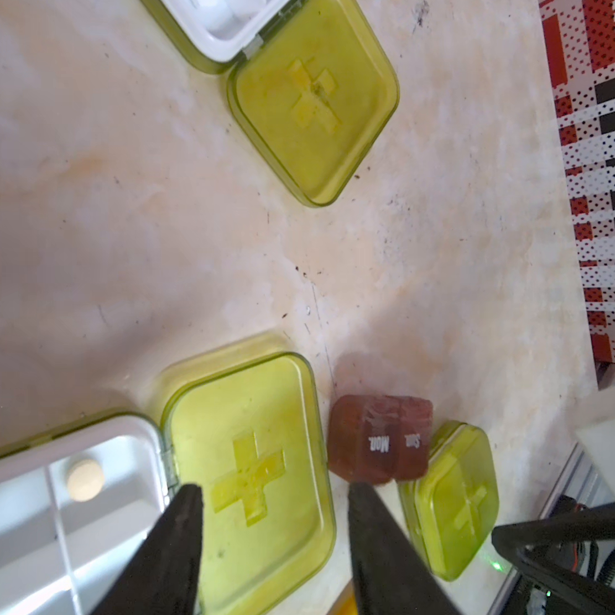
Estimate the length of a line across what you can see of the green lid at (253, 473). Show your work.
Real span ~ 10.2 cm
Endpoints: (231, 369), (280, 599)
Apparent span = sqrt((280 - 231)**2 + (599 - 369)**2) = 235 px
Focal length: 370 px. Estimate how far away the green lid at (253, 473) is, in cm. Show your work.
Depth = focal length * real span / apparent span = 370 * 10.2 / 235 = 16.1 cm
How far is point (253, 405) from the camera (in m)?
0.164
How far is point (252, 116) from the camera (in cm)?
16.5
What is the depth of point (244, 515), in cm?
16.1
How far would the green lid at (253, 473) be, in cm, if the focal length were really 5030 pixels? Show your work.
Depth = focal length * real span / apparent span = 5030 * 10.2 / 235 = 218.3 cm
